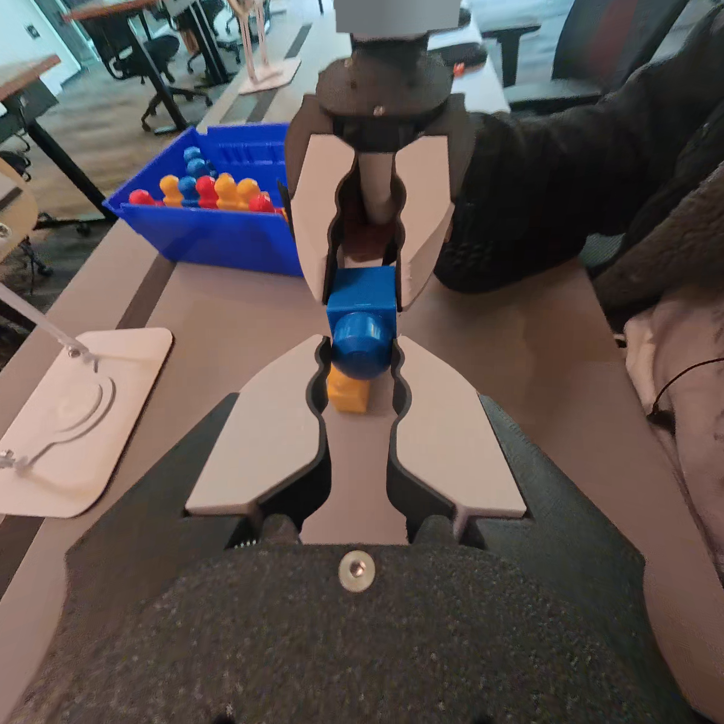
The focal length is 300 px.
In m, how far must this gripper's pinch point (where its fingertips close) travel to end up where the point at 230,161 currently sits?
0.550

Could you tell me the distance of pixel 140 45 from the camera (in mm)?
2272

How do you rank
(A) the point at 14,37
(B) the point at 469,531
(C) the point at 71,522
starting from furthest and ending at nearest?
(A) the point at 14,37, (C) the point at 71,522, (B) the point at 469,531

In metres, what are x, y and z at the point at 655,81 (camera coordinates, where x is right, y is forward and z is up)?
(0.246, 0.255, 0.235)

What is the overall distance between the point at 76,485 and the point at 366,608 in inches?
15.69

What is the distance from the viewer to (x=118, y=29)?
90.68 inches

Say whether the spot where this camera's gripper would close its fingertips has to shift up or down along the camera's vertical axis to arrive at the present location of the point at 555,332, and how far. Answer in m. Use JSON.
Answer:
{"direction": "up", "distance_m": 0.022}

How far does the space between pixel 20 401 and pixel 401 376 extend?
0.527m

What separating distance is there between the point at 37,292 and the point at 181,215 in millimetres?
2166

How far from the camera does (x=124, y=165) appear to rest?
2.524 meters

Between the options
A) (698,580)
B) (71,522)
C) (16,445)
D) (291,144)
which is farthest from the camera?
(16,445)

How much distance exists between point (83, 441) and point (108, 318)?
196 millimetres

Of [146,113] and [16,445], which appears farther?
[146,113]

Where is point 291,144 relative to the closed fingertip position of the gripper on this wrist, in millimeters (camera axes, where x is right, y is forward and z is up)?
(-36, 15, 104)

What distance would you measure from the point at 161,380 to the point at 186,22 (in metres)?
4.390

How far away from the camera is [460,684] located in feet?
0.127

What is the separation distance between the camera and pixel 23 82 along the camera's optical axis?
4.269 ft

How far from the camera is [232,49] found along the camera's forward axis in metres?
3.591

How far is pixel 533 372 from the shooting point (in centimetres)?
29.6

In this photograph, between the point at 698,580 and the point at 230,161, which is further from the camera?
the point at 230,161

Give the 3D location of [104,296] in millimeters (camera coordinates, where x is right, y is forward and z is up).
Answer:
(-397, 469, 100)

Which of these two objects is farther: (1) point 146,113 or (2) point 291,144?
(1) point 146,113

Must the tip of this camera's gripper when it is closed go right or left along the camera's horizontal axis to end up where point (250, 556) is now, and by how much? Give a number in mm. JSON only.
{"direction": "left", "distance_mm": 17}

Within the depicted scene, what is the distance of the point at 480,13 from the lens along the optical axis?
2.987 metres

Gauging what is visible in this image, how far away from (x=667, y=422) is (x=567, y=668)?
297 mm

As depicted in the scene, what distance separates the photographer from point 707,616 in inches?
7.60

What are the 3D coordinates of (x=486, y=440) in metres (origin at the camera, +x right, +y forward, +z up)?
(0.032, 0.078, -0.020)
